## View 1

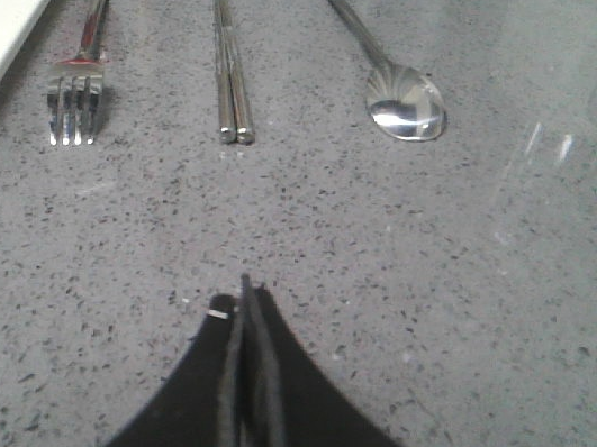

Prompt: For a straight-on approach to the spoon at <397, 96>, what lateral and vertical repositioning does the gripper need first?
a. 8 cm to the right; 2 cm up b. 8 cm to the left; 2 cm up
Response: a. 8 cm to the right; 2 cm up

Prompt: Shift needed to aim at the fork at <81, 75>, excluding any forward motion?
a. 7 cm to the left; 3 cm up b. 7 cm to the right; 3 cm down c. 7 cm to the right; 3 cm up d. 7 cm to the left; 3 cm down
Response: a. 7 cm to the left; 3 cm up

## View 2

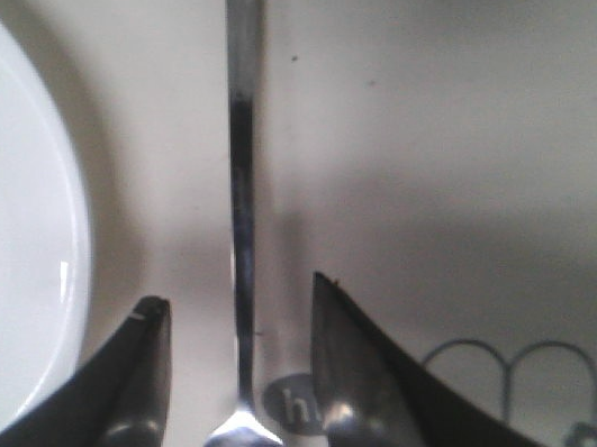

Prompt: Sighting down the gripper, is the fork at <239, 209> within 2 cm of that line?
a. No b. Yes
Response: b. Yes

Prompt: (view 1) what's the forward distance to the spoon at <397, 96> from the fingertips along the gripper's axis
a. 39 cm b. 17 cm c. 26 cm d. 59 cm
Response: b. 17 cm

